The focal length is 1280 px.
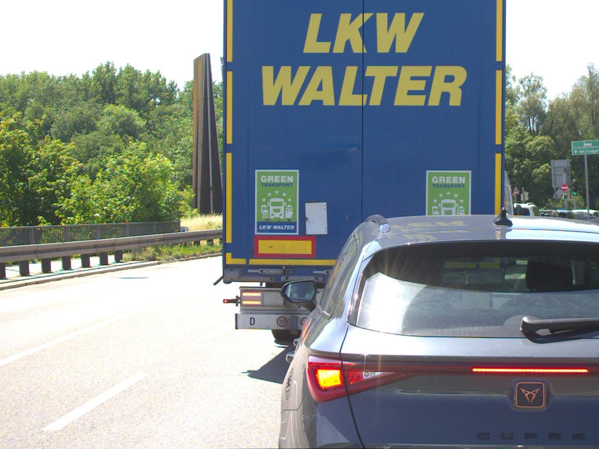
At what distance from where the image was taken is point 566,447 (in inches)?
163

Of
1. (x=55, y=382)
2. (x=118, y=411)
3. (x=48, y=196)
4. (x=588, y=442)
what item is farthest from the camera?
(x=48, y=196)

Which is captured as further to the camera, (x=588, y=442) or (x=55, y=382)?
(x=55, y=382)

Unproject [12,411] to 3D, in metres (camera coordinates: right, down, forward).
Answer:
(-2.14, 1.39, 9.61)

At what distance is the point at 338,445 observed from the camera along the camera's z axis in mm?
4224

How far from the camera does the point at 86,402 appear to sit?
32.9ft

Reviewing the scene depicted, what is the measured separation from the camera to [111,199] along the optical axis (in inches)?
1704

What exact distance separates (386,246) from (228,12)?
22.3 feet

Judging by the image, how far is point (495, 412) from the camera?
4.17 m

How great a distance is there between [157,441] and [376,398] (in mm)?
4158

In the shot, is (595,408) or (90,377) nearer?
(595,408)

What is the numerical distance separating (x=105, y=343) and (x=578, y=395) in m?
10.8

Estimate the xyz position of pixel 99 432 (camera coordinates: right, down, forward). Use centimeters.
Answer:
(-135, 140, 871)

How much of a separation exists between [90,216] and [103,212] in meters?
1.37

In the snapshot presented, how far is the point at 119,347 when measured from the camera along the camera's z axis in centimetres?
1405

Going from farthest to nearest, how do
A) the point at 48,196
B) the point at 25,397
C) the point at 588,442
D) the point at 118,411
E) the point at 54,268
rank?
the point at 48,196 → the point at 54,268 → the point at 25,397 → the point at 118,411 → the point at 588,442

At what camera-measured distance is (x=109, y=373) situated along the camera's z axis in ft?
38.3

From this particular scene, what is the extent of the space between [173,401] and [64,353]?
12.3 feet

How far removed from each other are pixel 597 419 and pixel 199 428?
4.99 meters

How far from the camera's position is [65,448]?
7.99 metres

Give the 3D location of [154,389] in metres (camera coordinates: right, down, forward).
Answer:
(-1.20, 1.36, 10.66)

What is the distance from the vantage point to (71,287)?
80.7 feet
